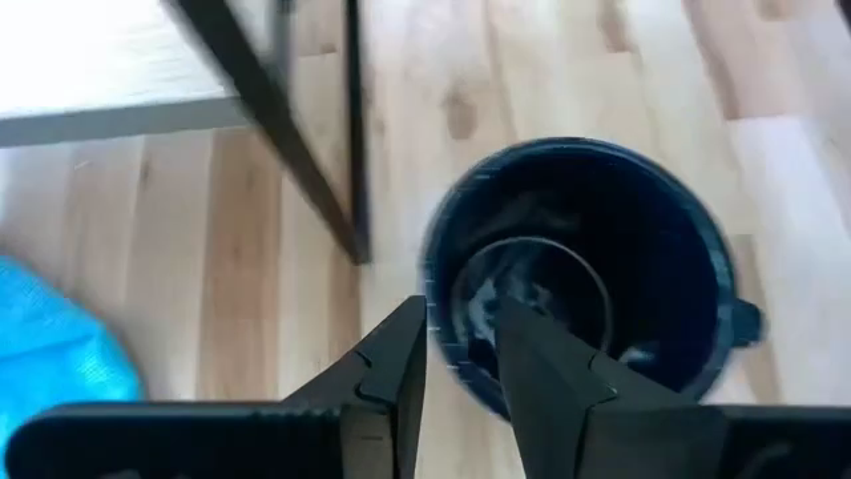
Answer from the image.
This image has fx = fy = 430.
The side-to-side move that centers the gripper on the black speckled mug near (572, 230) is 57 mm right.
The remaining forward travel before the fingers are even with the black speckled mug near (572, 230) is 95 mm.
